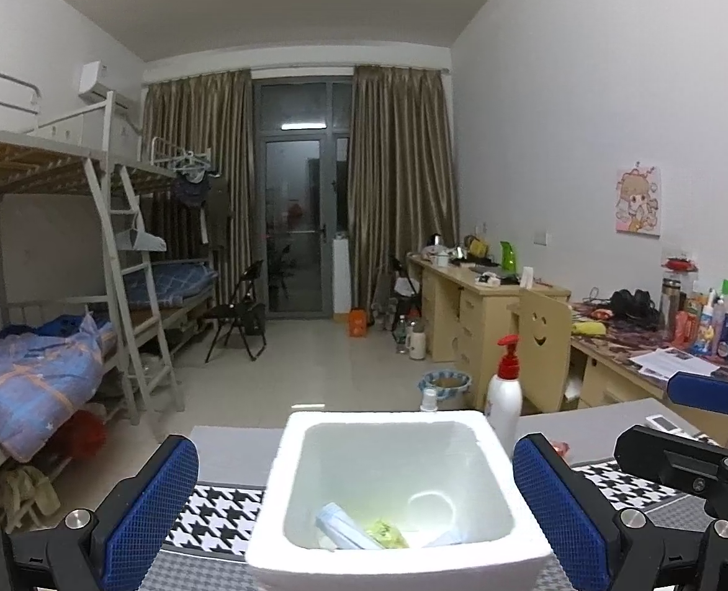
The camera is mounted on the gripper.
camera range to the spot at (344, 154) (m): 3.84
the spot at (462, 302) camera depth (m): 2.22
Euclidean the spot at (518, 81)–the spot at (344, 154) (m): 2.02
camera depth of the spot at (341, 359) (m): 2.91
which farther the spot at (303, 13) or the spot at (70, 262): spot at (303, 13)
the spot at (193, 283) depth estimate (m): 3.15
